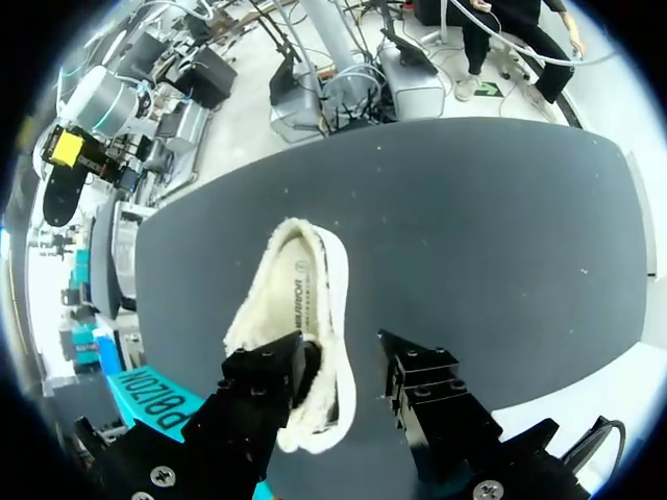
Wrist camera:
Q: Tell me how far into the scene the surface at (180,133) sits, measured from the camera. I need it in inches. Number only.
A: 48
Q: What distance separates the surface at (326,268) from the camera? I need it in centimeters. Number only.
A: 19
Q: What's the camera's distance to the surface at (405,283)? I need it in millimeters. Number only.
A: 216
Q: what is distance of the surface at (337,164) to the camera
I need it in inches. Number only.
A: 10
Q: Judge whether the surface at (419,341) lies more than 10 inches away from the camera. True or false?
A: False.
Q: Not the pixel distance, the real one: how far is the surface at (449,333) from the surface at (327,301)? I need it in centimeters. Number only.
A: 13
